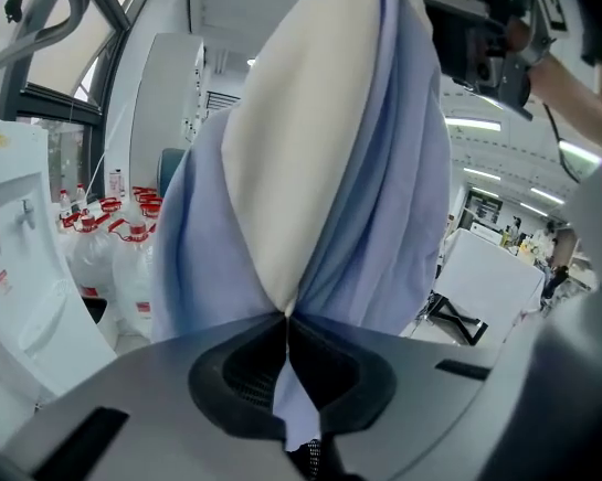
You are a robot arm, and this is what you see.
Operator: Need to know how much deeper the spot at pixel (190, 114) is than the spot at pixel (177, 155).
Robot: Around 26.8 centimetres.
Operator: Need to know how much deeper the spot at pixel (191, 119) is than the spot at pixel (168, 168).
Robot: Around 42.6 centimetres.
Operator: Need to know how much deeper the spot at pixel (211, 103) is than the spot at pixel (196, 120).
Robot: Around 316.1 centimetres.
